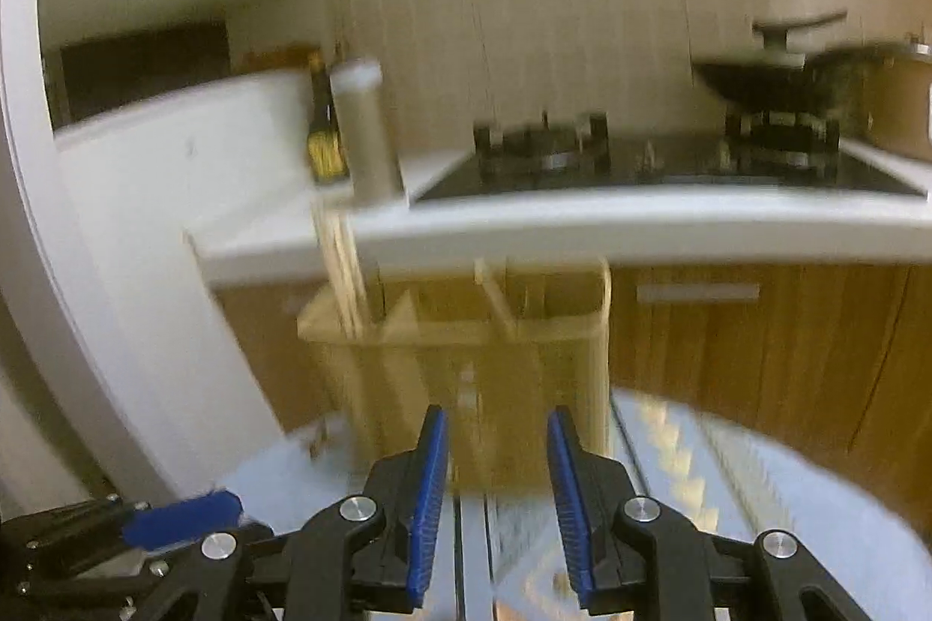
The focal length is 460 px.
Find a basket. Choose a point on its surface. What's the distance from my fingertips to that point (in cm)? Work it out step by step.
Where the fingertips would meet: at (503, 439), depth ≈ 12.9 cm
Basket: at (503, 346), depth ≈ 23.8 cm
Forward = object depth - fingertip depth = 23.8 - 12.9 = 10.9 cm
Right of the fingertips ≈ 0.1 cm
Down from the fingertips ≈ -1.9 cm
Distance = √(forward² + right² + down²) = √(10.9² + 0.1² + (-1.9)²) = 11.1 cm
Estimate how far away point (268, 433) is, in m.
0.752
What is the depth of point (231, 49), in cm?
96.1
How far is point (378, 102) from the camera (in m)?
0.549
